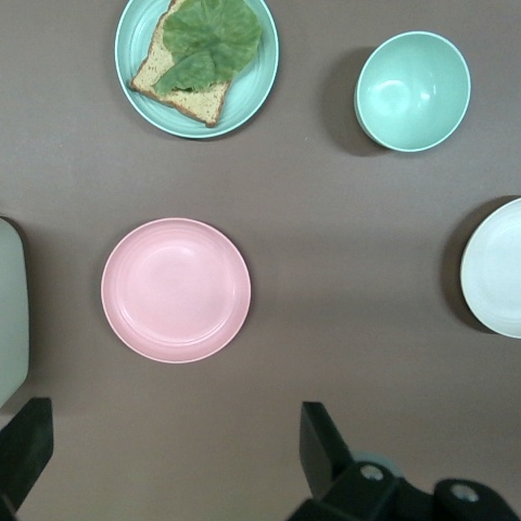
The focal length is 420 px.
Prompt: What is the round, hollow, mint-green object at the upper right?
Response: A bowl

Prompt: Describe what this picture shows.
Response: A robot gripper's black jaws are at the bottom edge of a view of a grey-brown surface with a pink plate, a mint-green bowl, a partly visible white dish, a pale green object at the left edge, and a green plate holding bread topped with a leaf of lettuce.

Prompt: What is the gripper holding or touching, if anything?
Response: Nothing that can be seen

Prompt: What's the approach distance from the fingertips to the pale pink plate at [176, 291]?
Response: About 41.3 cm.

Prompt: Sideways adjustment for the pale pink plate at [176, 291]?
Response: 2.8 cm left, approximately.

